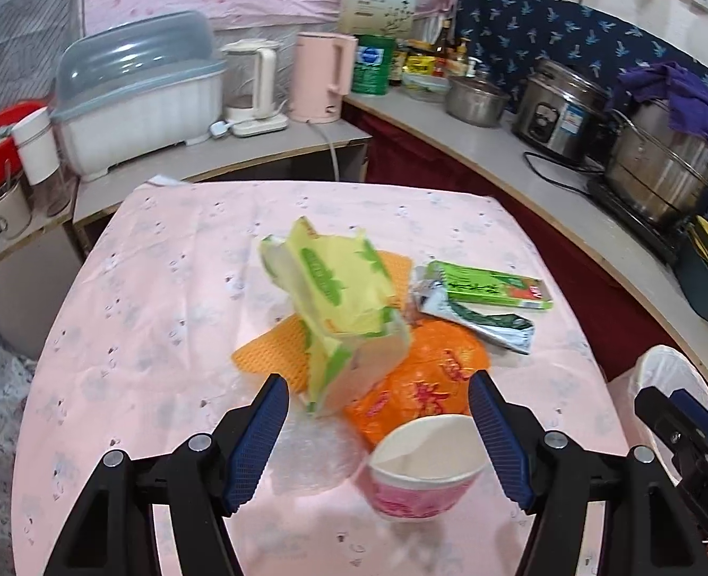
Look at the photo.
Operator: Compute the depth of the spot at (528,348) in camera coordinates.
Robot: Estimated at 28.8 cm.
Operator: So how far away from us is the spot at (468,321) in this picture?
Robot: Roughly 28.3 cm from the viewpoint.
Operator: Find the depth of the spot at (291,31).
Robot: 72.6 cm.
